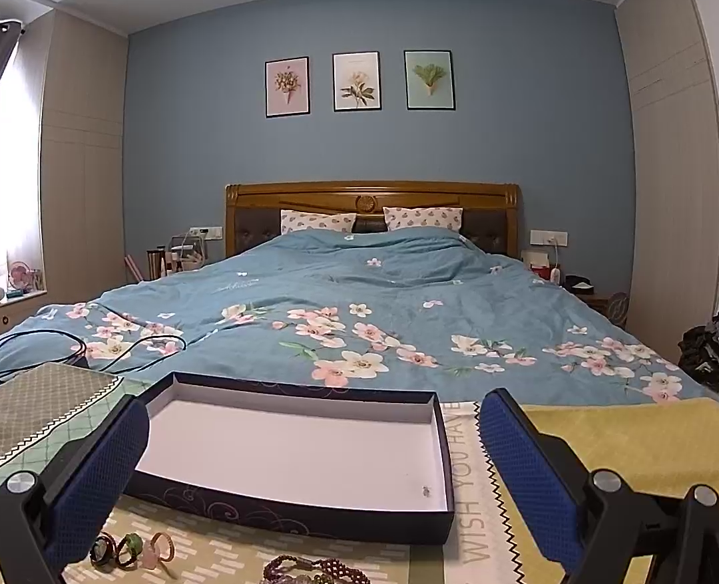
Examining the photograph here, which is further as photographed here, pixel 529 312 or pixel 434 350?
pixel 529 312

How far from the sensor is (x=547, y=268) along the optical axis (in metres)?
2.33

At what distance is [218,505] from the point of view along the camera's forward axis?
24.8 cm

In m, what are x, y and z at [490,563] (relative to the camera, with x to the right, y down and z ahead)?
(0.092, 0.179, 0.218)

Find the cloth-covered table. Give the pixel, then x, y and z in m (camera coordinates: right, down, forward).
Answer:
(642,462), at (0.275, 0.161, 0.296)

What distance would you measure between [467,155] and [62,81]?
2.68 m

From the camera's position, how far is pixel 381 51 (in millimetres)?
2263

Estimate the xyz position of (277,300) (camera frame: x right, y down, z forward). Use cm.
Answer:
(-21.4, 2.2, 105.3)

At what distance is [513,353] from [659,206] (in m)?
1.89

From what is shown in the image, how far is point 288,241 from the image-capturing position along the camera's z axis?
2.16 meters

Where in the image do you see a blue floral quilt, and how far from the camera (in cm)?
[376,316], 106.4 cm

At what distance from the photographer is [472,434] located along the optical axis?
1.276 feet

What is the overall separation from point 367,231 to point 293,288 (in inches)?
48.05

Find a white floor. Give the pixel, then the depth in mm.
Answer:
(302, 453), 352 mm

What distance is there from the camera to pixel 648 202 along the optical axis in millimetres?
2030

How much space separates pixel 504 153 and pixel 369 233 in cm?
100.0

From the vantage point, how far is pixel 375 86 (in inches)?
91.21

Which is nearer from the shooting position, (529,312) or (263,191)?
(529,312)

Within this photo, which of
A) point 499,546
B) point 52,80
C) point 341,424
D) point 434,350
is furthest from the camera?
point 52,80

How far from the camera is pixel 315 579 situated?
20.2 cm
